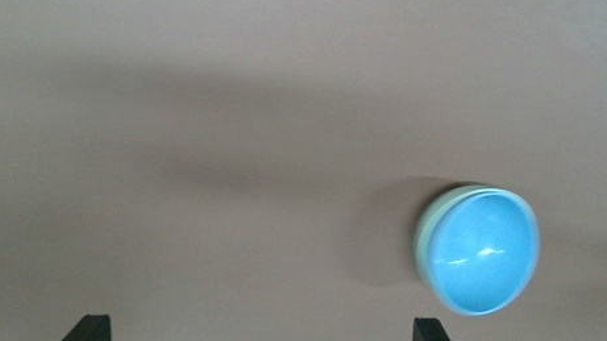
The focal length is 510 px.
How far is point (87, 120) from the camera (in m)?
0.490
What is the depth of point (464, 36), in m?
0.538
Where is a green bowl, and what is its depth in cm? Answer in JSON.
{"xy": [423, 242], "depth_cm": 56.5}
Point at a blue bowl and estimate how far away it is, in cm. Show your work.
Position in the image: (479, 253)
Edges: (476, 184), (476, 315)
Size in the image = 315 - 184 = 131 px
Real size: about 15.4 cm
Distance from the camera = focal length * real size / size in the image = 510 * 15.4 / 131 = 60.0 cm
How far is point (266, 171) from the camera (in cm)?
54.1
